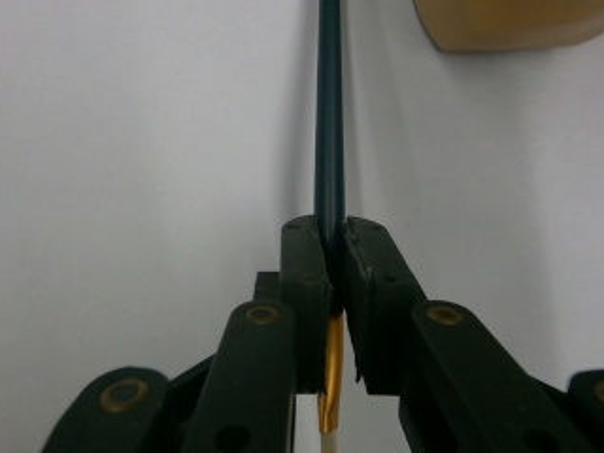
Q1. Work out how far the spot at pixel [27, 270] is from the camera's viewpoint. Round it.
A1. About 13 cm

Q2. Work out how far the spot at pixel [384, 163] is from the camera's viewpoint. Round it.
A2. About 14 cm

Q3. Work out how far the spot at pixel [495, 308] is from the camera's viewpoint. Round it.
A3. About 14 cm

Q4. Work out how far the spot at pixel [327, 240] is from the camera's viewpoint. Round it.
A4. About 9 cm

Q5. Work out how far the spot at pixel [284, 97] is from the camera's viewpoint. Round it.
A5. About 13 cm

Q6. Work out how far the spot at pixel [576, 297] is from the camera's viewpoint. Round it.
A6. About 14 cm

